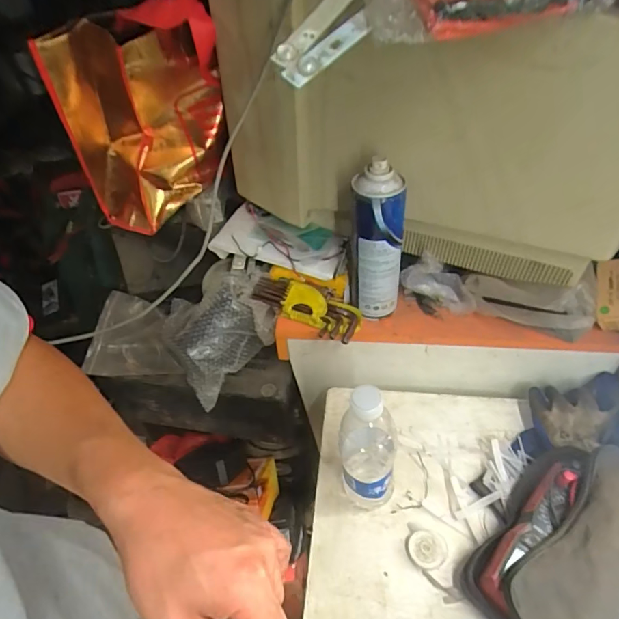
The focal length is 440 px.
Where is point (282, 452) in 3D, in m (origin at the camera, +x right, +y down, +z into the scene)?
(-0.056, 0.294, 0.910)

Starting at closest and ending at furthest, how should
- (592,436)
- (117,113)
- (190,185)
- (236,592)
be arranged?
1. (236,592)
2. (592,436)
3. (117,113)
4. (190,185)

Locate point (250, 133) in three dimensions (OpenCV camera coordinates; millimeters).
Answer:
(-78, -233, 586)

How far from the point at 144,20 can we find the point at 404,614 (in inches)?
28.09

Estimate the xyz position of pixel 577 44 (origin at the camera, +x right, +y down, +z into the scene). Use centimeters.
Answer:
(22.1, -21.9, 36.5)

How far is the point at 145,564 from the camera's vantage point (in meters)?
0.24

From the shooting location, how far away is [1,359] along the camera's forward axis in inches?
12.12

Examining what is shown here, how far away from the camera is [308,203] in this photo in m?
0.71

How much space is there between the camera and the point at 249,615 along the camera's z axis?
23.4 cm

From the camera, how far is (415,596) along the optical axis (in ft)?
1.61

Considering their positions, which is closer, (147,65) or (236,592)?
(236,592)

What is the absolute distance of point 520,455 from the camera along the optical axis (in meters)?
0.58

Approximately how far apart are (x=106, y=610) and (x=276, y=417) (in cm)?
46.2

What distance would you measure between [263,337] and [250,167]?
9.98 inches

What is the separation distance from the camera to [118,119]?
0.64 meters

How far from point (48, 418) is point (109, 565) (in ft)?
0.48

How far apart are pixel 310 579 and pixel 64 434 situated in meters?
0.35

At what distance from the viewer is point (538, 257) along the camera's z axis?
1.691ft

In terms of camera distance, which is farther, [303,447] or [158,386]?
[303,447]

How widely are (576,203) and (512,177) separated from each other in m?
0.07

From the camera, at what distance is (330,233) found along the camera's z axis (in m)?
0.66

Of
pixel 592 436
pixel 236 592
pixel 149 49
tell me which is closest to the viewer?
pixel 236 592
